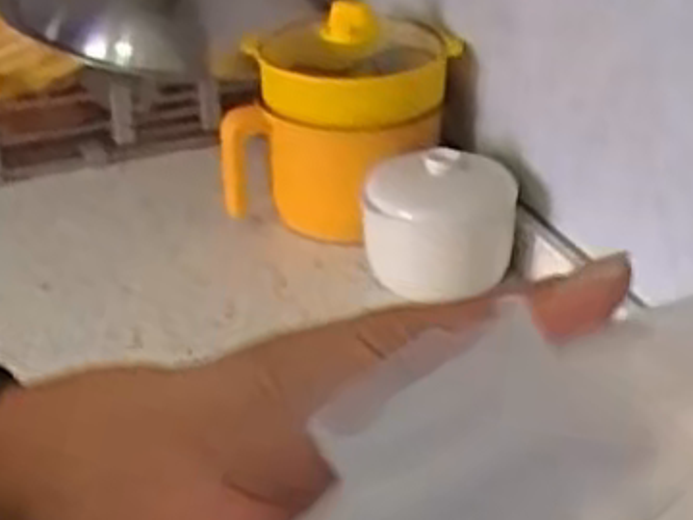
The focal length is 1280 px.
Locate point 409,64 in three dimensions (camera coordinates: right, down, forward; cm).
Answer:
(5.4, -16.7, 109.7)

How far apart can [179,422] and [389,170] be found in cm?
75.0

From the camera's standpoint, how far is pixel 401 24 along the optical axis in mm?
1145

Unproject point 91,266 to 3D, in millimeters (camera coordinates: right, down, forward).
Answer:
(-224, 6, 1148)

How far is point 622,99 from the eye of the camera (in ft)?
3.510

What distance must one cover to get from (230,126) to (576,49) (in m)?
0.303

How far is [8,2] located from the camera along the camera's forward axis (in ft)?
3.960

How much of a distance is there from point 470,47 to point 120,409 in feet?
2.615

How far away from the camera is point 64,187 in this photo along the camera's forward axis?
119.7cm

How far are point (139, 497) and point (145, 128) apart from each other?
95.0cm

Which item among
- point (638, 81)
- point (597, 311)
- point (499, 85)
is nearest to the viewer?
point (597, 311)

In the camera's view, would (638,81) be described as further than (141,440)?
Yes

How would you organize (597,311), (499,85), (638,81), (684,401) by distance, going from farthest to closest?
(499,85) → (638,81) → (597,311) → (684,401)

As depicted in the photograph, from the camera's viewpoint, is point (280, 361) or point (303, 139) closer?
point (280, 361)

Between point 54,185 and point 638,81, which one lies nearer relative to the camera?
point 638,81

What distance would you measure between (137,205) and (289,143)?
183 millimetres

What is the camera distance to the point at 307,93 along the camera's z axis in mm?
1061

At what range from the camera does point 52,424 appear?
13.63 inches

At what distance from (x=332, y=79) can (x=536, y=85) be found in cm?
19.6

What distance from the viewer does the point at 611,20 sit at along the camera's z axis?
1.024 meters

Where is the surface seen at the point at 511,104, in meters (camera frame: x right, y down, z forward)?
(0.150, -0.142, 1.166)

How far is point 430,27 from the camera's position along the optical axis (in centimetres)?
112.2

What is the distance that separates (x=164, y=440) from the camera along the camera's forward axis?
0.330m
